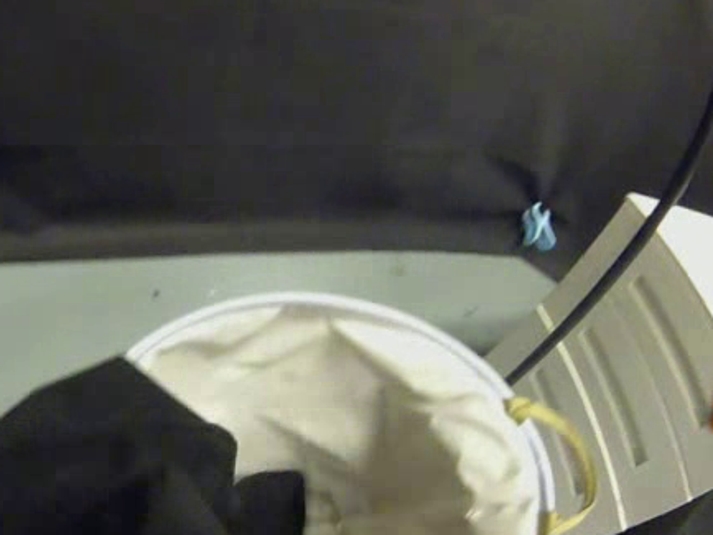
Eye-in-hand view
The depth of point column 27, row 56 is 0.59 m.
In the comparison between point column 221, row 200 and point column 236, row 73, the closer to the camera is point column 236, row 73.
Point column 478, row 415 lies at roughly 0.43 m from the camera.
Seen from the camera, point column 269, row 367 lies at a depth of 0.47 m.
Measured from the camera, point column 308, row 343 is 0.47 m away.
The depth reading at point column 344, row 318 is 0.45 m.
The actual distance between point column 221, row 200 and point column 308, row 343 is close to 0.55 m.
